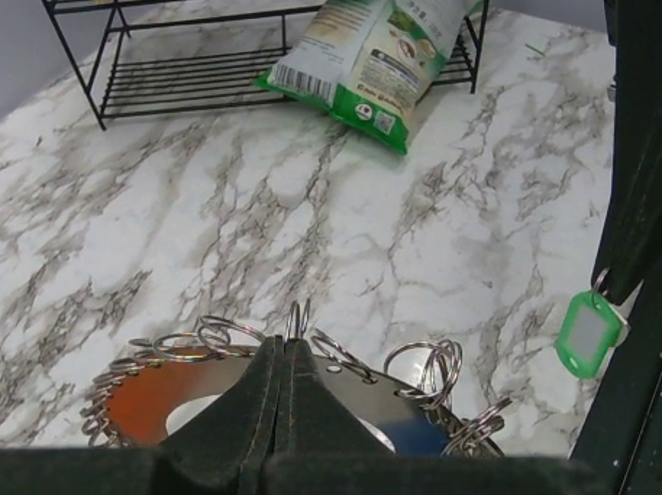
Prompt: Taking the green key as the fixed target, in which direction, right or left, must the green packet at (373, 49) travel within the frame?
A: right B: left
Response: A

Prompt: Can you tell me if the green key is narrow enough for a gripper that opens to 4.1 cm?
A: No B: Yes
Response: B

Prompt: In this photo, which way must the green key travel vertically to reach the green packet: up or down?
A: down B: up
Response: B

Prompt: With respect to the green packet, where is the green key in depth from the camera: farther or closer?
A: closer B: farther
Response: A

